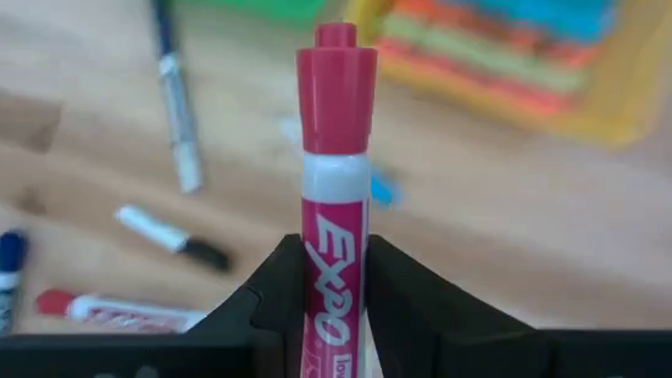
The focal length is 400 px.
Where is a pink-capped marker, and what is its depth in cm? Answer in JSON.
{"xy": [336, 66], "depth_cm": 8.2}
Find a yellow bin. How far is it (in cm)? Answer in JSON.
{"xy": [609, 118], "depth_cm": 19.9}
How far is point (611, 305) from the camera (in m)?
0.241
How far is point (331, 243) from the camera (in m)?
0.090
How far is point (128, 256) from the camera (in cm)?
27.3
